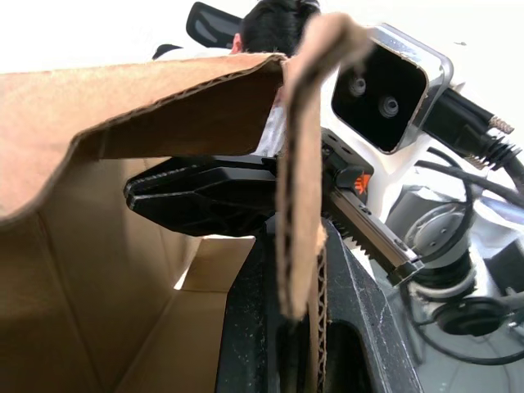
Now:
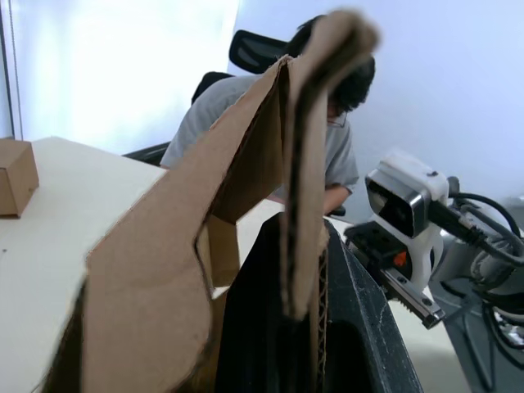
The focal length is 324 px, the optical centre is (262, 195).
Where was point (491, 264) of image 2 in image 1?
[422, 240]
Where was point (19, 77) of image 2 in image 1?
out of view
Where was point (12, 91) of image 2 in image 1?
out of view
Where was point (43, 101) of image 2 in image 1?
out of view
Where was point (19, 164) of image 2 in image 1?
out of view
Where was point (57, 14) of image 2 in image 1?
out of view
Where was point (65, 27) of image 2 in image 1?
out of view
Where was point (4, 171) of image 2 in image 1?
out of view
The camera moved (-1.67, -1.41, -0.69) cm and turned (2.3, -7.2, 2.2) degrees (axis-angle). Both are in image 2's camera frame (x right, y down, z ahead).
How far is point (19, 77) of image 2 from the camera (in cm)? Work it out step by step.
Same point in image 1: out of view, so can't triangulate
Estimated depth ≈ 80.3 cm
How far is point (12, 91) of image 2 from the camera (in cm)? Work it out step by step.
Same point in image 1: out of view, so can't triangulate
Estimated depth ≈ 79.8 cm
